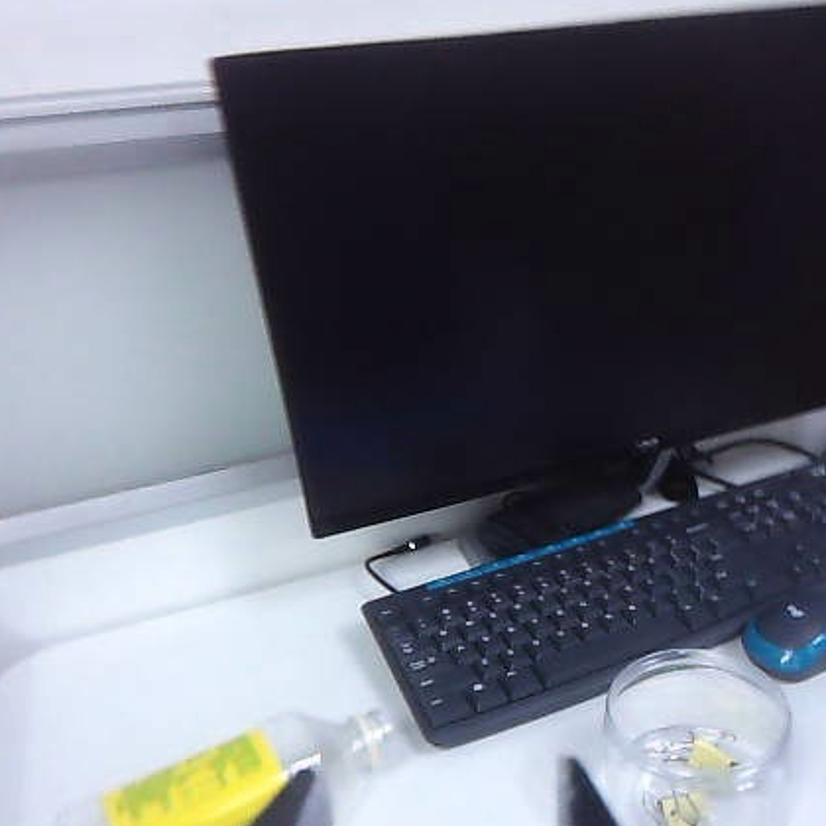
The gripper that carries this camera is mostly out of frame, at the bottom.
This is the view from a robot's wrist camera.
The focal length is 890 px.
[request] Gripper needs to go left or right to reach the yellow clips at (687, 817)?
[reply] Right
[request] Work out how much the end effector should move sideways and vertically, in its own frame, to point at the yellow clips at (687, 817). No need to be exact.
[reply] 91 mm to the right and 336 mm down
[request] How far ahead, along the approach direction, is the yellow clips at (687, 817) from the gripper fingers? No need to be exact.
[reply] 258 mm
